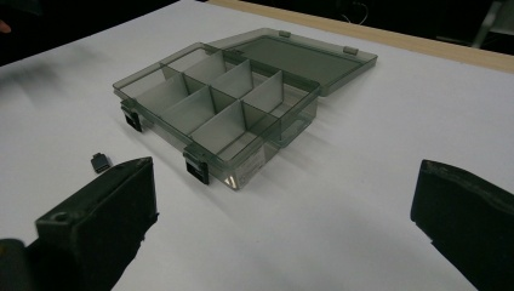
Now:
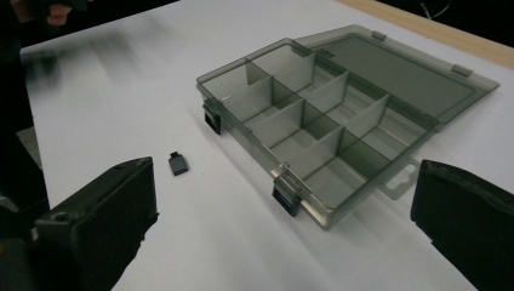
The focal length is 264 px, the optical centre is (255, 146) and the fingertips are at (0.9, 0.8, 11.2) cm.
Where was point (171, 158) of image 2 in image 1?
[94, 159]
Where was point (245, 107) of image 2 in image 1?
[161, 103]
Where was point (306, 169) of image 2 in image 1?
[216, 144]
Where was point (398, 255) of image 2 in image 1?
[299, 197]
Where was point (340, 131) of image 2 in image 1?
[239, 105]
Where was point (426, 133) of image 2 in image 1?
[307, 95]
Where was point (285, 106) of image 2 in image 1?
[192, 93]
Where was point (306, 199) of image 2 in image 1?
[209, 162]
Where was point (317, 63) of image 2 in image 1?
[226, 59]
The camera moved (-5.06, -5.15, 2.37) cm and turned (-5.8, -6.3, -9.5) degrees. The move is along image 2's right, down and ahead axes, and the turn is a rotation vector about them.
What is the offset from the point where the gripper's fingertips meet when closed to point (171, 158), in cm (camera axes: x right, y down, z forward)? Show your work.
Same point in image 1: (94, 159)
Lens distortion: small
With the camera's turn undone = (94, 159) rotated by (5.8, 6.3, 9.5) degrees = (133, 109)
Disparity in y = 109 - 158 = -49 px
Pixels from centre = 109 - 146 = -37 px
Depth = (focal length · move down - pixels from centre · move ahead) / disparity = (264 · (-5.15) - (-37) · 2.37) / (-49) = (-1359.6 - (-87.69)) / (-49) = -1271.91 / (-49) = 26.0 cm
Right of the camera = (x - centre x) · depth / focal length = (171 - 255) · 26.0 / 264 = -8.3 cm
Down from the camera = (y - centre y) · depth / focal length = (158 - 146) · 26.0 / 264 = 1.2 cm
Offset = (right, down, depth) - fingertips = (-8.3, 1.2, 26.0) - (0.9, 0.8, 11.2) = (-9.2, 0.4, 14.8) cm
Would the fingertips close on that exact spot? no
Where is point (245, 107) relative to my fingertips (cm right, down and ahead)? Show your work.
Same point in image 1: (161, 103)
Lens distortion: small
With the camera's turn undone = (161, 103) rotated by (5.8, 6.3, 9.5) degrees = (201, 64)
Disparity in x = 201 - 245 = -44 px
Pixels from centre = 201 - 255 = -54 px
Depth = (focal length · move right - pixels from centre · move ahead) / disparity = (264 · (-5.06) - (-54) · 2.37) / (-44) = (-1335.84 - (-127.98)) / (-44) = -1207.86 / (-44) = 27.5 cm
Right of the camera = (x - centre x) · depth / focal length = (245 - 255) · 27.5 / 264 = -1.0 cm
Down from the camera = (y - centre y) · depth / focal length = (107 - 146) · 27.5 / 264 = -4.1 cm
Offset = (right, down, depth) - fingertips = (-1.0, -4.1, 27.5) - (0.9, 0.8, 11.2) = (-1.9, -4.9, 16.3) cm
Would the fingertips close on that exact spot? no
